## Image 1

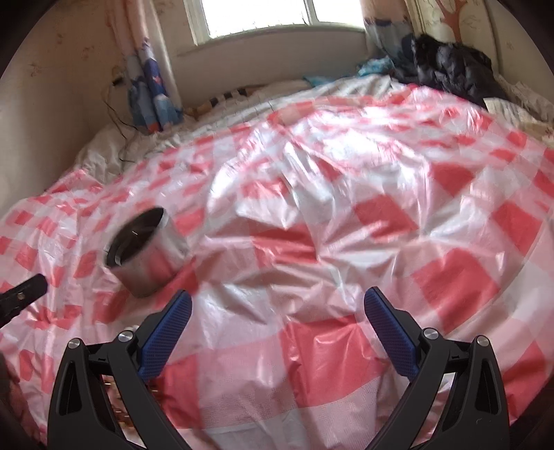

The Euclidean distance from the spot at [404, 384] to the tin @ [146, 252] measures 219 millimetres.
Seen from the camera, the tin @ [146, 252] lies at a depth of 171 millimetres.
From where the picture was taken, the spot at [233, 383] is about 95 millimetres away.
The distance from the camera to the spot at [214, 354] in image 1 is 118 millimetres.
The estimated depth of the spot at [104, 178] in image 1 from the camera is 589 millimetres.
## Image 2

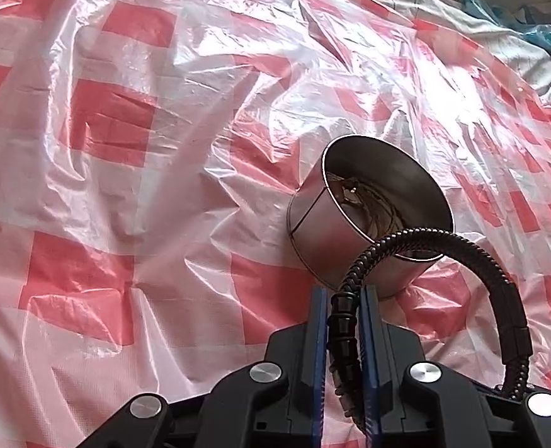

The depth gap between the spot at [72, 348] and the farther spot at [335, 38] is 298 millimetres.
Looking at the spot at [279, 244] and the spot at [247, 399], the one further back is the spot at [279, 244].
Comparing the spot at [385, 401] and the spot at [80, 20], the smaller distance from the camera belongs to the spot at [385, 401].
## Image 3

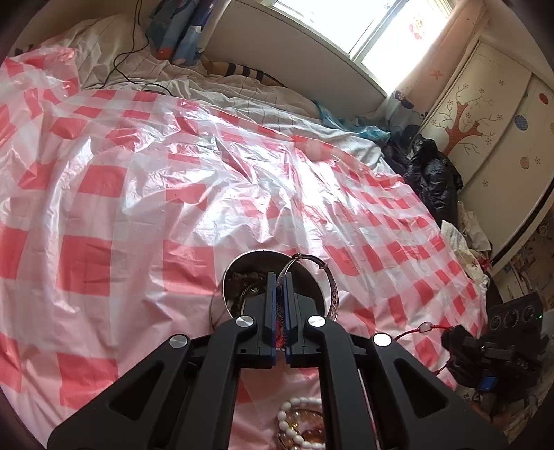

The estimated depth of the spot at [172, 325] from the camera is 147 millimetres.
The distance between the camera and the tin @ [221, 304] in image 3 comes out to 155 millimetres.
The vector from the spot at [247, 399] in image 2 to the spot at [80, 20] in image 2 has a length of 284 millimetres.
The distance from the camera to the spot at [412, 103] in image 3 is 1010 millimetres.
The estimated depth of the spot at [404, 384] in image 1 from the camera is 71 millimetres.
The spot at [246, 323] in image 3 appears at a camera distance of 75 millimetres.
